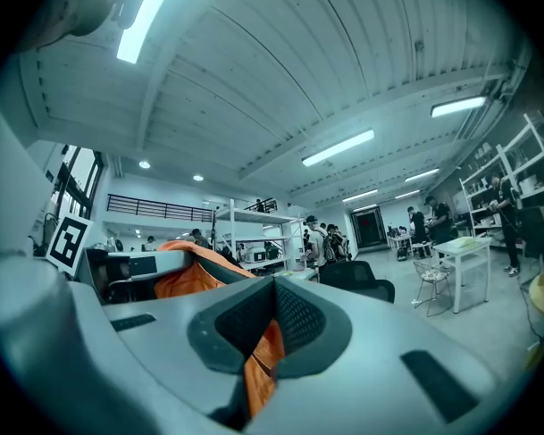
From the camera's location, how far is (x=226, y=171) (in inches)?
111.79

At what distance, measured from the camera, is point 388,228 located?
14.711 feet

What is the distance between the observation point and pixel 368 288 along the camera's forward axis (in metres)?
0.658

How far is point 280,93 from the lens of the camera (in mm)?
1276

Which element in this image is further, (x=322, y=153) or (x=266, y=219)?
(x=266, y=219)

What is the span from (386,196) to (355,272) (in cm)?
543.8

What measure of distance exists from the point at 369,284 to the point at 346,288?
0.152 metres

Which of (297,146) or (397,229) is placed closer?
(297,146)

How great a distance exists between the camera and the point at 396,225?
4.277 metres

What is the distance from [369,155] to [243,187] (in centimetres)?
316.9

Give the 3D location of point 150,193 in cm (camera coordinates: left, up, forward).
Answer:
(674.9, 127.4, 594.5)

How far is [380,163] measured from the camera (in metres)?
2.693

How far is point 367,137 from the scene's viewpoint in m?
1.539

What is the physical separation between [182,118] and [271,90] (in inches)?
49.64

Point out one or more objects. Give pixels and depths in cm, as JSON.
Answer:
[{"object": "bag", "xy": [191, 271], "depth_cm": 15.8}]

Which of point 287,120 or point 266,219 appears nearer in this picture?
point 287,120

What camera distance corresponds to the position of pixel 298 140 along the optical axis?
196.0cm

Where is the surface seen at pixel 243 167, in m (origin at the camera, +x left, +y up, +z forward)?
(0.634, 1.104, 2.831)
